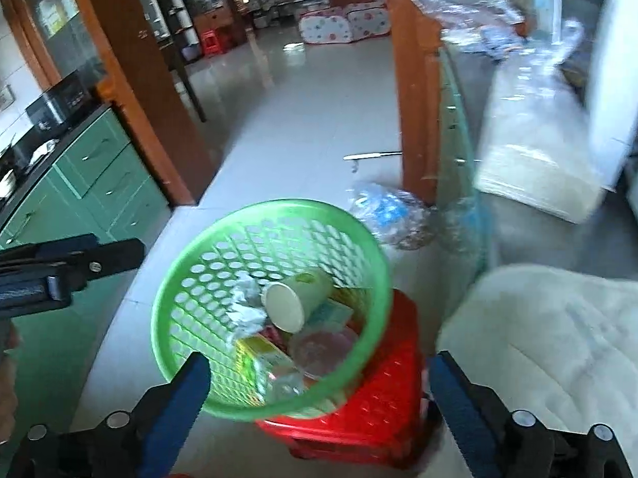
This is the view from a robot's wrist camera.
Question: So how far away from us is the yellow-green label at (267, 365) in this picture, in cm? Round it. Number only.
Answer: 34

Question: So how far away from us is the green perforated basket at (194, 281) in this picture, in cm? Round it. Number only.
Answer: 39

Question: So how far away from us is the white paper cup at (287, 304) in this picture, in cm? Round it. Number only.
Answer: 40

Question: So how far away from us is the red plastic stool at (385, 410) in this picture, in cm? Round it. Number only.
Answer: 45

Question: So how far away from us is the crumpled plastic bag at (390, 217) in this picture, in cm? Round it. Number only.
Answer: 115

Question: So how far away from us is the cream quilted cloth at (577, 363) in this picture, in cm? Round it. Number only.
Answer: 15

